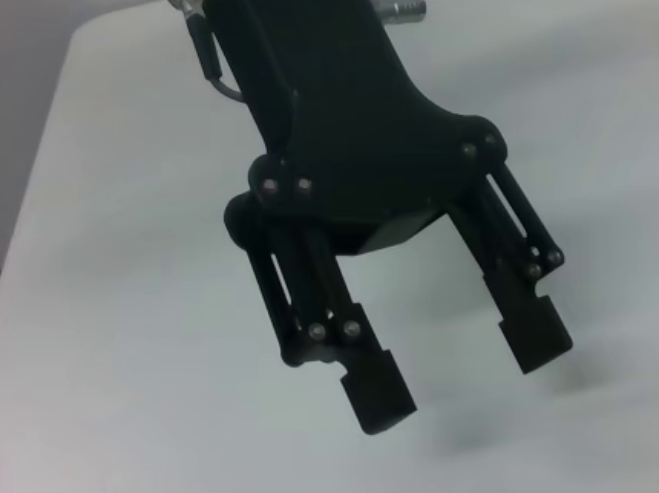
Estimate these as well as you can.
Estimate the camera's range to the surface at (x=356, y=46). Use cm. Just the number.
26.0
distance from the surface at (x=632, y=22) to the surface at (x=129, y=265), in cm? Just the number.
30.5
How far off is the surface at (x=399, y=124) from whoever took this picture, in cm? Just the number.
25.1
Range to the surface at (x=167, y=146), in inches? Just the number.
20.7
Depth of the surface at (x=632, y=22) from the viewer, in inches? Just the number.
20.4
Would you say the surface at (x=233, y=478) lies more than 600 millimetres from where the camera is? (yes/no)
no
